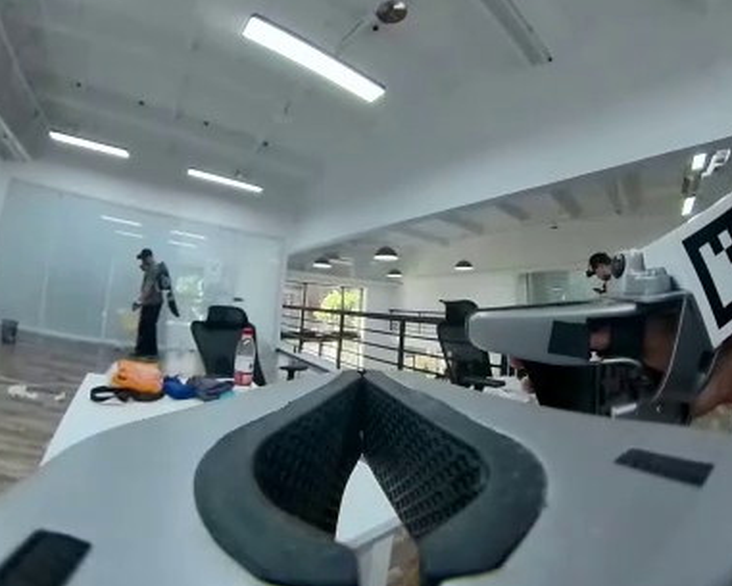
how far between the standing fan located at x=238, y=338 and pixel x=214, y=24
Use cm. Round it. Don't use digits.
Can't see any standing fan
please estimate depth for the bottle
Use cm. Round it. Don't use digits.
Ninety-six centimetres
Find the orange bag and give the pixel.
x=137, y=379
